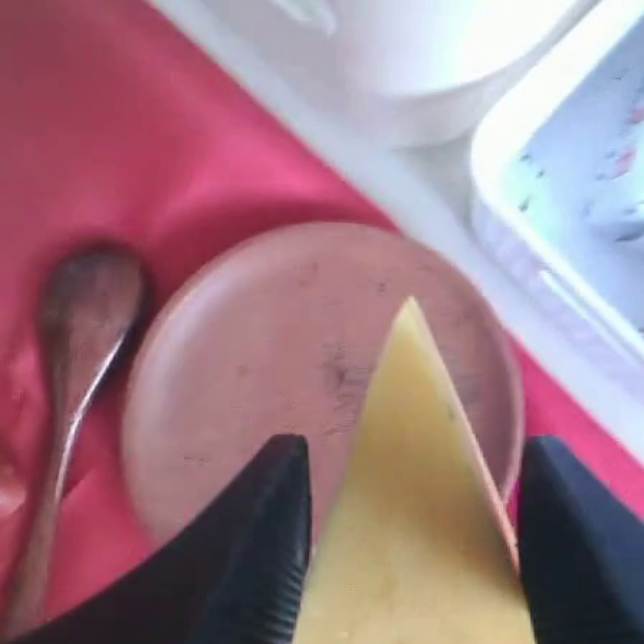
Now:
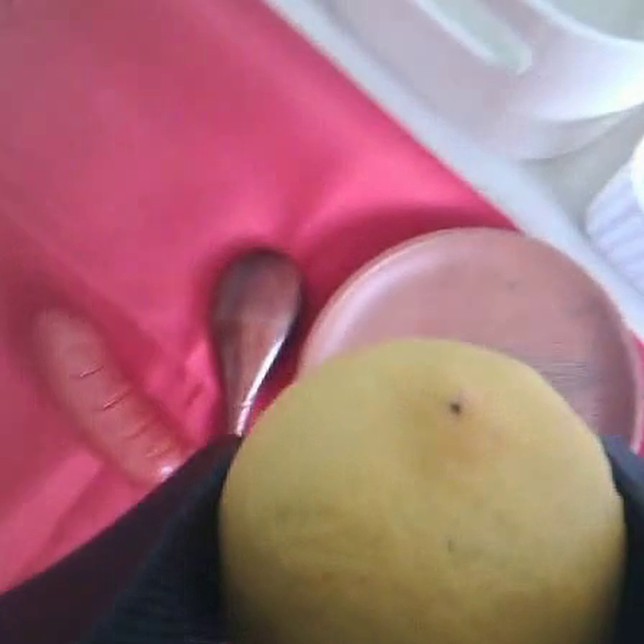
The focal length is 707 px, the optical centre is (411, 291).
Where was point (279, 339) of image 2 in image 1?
[115, 345]
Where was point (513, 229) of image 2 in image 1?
[388, 224]
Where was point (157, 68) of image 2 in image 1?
out of view
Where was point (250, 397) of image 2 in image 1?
[80, 410]
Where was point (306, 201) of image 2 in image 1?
[155, 191]
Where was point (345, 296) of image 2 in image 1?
[187, 298]
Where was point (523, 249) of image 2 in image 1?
[393, 247]
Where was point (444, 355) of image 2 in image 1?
moved
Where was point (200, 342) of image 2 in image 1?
[28, 347]
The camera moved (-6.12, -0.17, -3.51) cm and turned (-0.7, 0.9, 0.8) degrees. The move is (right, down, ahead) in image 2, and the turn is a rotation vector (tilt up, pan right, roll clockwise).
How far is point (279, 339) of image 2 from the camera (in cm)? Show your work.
Same point in image 1: (115, 345)
Lens distortion: small
With the camera's turn undone = (115, 345) rotated by (0.7, -0.9, -0.8) degrees = (103, 341)
Disparity in x = 103 − 279 = -176 px
Pixels from centre = 103 − 411 = -308 px
Depth = (focal length × move right − pixels from centre × move ahead) / disparity = (707 × (-6.12) − (-308) × (-3.51)) / (-176) = (-4326.84 − 1081.08) / (-176) = -5407.92 / (-176) = 30.7 cm
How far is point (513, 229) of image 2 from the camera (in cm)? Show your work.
Same point in image 1: (388, 224)
Lens distortion: small
With the camera's turn undone = (388, 224) rotated by (0.7, -0.9, -0.8) degrees = (376, 216)
Disparity in x = 376 − 513 = -137 px
Pixels from centre = 376 − 411 = -35 px
Depth = (focal length × move right − pixels from centre × move ahead) / disparity = (707 × (-6.12) − (-35) × (-3.51)) / (-137) = (-4326.84 − 122.85) / (-137) = -4449.69 / (-137) = 32.5 cm
